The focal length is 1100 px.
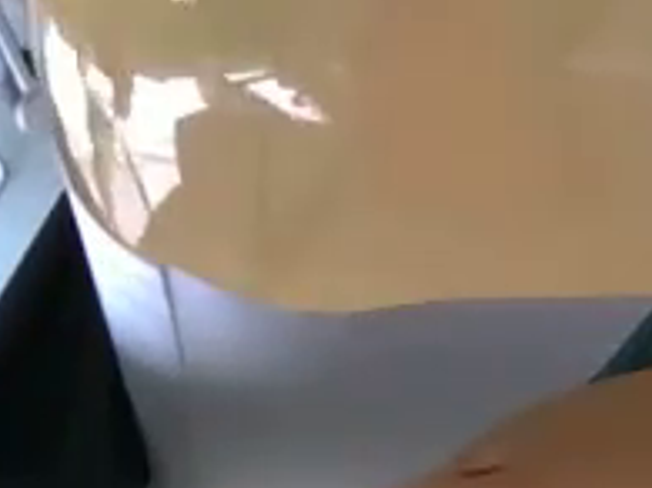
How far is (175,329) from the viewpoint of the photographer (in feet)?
0.253

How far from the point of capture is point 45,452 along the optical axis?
8.3cm

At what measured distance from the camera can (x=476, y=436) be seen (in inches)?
3.04

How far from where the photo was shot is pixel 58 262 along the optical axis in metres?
0.099

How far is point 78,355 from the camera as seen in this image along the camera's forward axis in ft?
0.298

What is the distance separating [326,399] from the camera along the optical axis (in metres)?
0.076

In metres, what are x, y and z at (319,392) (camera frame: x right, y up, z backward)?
(0.000, -0.010, -0.076)

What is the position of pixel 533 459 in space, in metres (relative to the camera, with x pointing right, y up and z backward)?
(0.015, -0.015, -0.079)

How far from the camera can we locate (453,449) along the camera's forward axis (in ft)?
0.256

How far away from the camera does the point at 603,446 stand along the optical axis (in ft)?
0.258

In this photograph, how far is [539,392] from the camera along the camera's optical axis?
0.074 m
